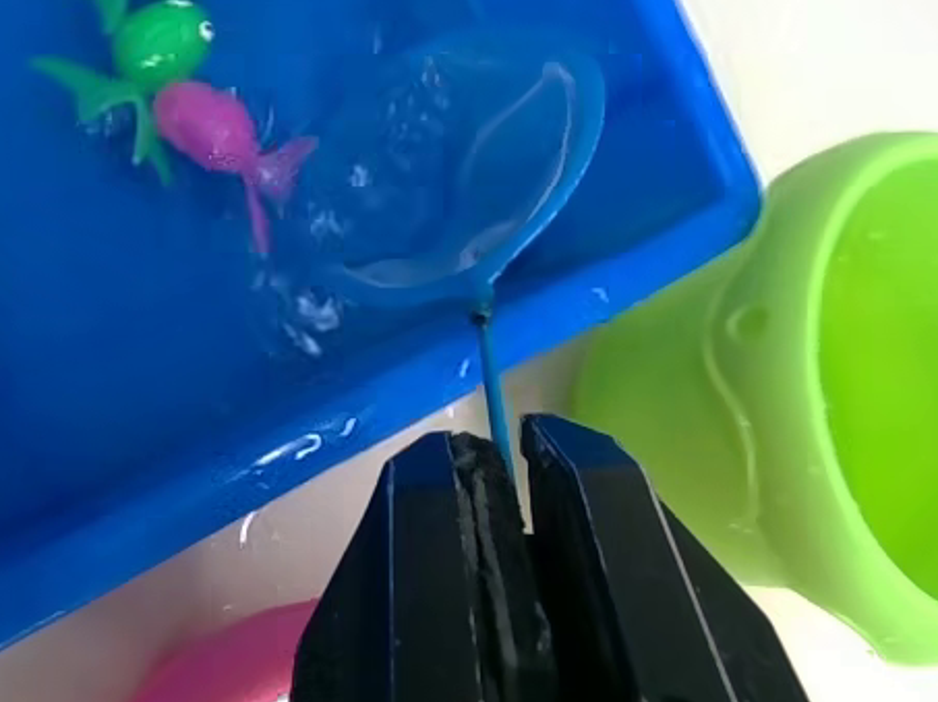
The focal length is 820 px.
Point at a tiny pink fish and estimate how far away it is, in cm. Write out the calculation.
Pixel: (206, 123)
Endpoints: (157, 126), (287, 195)
Span in the image = sqrt((287 - 157)**2 + (195 - 126)**2) = 147 px
Physical span ~ 3.1 cm
Depth = focal length * physical span / span in the image = 820 * 3.1 / 147 = 17.3 cm
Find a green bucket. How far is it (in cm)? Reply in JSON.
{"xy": [798, 340], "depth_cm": 15.6}
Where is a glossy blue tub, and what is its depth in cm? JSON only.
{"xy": [30, 386], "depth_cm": 16.3}
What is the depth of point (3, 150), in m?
0.168
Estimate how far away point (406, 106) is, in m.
0.188
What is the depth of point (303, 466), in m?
0.127
